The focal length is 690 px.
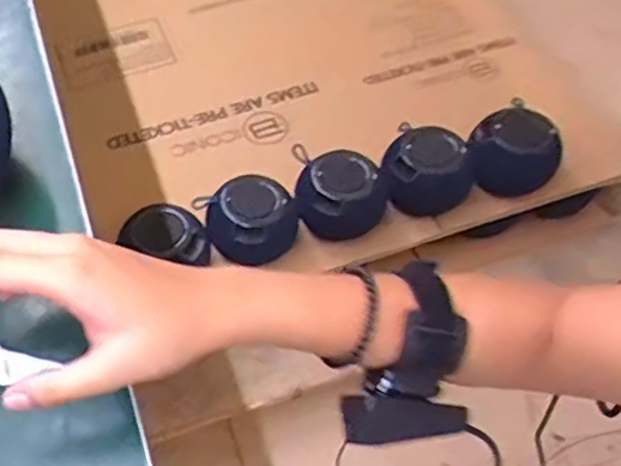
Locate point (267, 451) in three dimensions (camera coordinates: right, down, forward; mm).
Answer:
(-67, 348, 1083)

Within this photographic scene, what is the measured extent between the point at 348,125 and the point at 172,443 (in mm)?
753

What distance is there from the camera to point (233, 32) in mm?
1463

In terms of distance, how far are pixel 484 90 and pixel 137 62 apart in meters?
0.665

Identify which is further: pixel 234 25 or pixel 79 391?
pixel 234 25

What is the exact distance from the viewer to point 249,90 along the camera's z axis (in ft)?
5.055

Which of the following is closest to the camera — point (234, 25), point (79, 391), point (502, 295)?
point (79, 391)

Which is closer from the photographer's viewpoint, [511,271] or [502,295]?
[502,295]

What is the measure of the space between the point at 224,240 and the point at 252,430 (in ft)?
1.041

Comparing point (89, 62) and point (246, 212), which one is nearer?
point (246, 212)

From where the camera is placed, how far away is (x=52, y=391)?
0.308m

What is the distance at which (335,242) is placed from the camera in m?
1.096

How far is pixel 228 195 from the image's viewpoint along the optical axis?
99.4cm

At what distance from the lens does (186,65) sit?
153.8 centimetres

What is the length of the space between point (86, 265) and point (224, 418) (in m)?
0.792

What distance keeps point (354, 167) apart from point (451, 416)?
682 millimetres

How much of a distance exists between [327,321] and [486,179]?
0.818 m

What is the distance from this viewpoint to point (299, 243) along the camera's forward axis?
1.092m

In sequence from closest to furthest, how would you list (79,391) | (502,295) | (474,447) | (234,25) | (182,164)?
1. (79,391)
2. (502,295)
3. (474,447)
4. (182,164)
5. (234,25)

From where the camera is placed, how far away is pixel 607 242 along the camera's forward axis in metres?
1.254

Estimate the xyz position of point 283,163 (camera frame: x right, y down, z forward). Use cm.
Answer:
(-4.9, -11.8, 122.7)

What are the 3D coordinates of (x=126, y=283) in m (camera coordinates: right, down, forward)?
(-0.087, 0.023, 0.319)

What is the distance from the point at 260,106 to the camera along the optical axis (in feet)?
4.164
